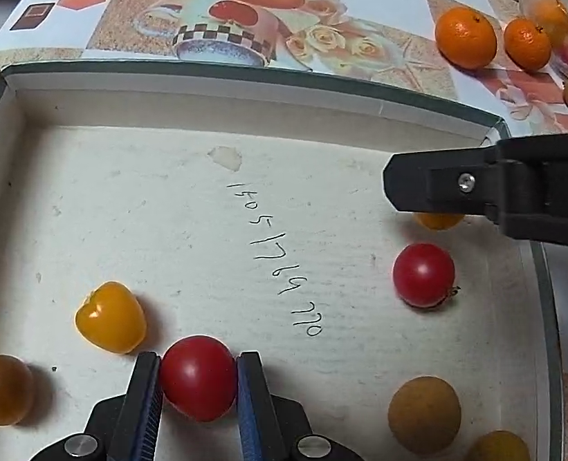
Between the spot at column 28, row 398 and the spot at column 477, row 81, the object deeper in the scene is the spot at column 477, row 81.
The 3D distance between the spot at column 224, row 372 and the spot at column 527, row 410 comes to 11.6 centimeters.
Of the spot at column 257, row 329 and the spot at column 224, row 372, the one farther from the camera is the spot at column 257, row 329.
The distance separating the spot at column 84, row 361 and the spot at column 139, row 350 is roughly 1.9 centimeters.
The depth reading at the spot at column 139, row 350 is 12.9 centimeters.
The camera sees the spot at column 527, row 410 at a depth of 13.3 centimeters.
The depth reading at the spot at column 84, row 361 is 12.3 centimeters.
